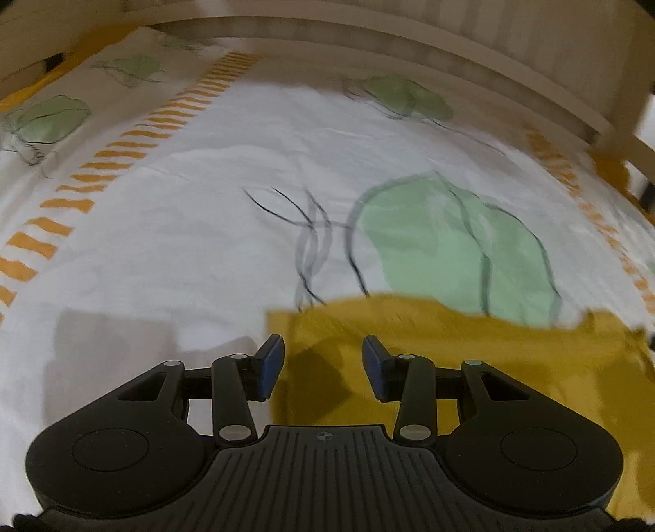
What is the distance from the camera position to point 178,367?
8.8 cm

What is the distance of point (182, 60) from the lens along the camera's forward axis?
1.727 ft

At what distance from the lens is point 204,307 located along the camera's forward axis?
190mm

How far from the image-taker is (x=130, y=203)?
246 millimetres

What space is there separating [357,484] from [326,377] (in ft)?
0.38

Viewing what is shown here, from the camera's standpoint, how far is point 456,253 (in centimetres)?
26.0

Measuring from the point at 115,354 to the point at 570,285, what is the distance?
0.42m

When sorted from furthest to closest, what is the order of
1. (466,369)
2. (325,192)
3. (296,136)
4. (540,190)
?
(540,190) > (296,136) > (325,192) > (466,369)

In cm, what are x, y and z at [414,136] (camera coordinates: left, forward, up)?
(-15.1, 45.2, 22.8)

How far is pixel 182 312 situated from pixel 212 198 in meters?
0.13

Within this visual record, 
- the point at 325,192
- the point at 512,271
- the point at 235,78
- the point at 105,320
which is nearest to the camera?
the point at 105,320

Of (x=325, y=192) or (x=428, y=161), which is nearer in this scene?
(x=325, y=192)

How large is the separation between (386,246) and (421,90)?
0.61 meters

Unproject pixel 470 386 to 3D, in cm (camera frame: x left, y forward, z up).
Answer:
(-4.3, 7.8, -3.3)

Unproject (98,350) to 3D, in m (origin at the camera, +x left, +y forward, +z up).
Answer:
(0.141, 0.149, -0.047)

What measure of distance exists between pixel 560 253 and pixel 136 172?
0.51 meters

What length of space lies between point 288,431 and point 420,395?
3.7 cm

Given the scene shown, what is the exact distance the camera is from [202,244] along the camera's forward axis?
22.9 cm

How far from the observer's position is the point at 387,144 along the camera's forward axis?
40.9 centimetres

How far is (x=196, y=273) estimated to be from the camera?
0.21 m

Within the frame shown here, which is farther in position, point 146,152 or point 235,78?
point 235,78

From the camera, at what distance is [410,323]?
0.676 feet
